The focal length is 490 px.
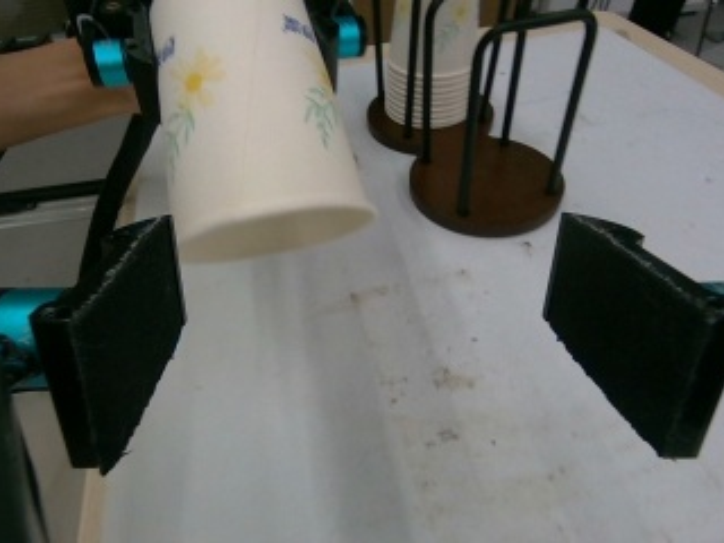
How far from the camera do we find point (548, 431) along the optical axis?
0.781ft

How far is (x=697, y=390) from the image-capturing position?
7.3cm

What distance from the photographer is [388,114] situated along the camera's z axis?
1.382ft

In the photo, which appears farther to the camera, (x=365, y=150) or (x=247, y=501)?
(x=365, y=150)

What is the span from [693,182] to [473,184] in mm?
156

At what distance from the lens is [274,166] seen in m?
0.129

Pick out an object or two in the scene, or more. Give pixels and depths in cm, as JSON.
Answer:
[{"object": "flower-printed cup", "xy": [256, 125], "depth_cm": 13.4}]

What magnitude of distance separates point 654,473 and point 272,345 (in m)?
0.191

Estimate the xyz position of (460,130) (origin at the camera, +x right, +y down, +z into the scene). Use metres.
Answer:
(0.078, -0.114, 0.403)

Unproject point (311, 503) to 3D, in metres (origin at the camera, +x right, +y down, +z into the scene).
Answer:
(-0.023, 0.103, 0.216)

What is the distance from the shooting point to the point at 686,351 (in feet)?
0.239

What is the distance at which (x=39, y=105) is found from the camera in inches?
11.95

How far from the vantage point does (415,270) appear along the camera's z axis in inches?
12.29

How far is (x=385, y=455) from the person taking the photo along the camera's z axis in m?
0.231

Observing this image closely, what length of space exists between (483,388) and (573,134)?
0.256 meters

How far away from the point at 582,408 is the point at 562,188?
161mm

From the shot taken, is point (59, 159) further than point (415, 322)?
Yes

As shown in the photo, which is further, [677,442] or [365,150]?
[365,150]
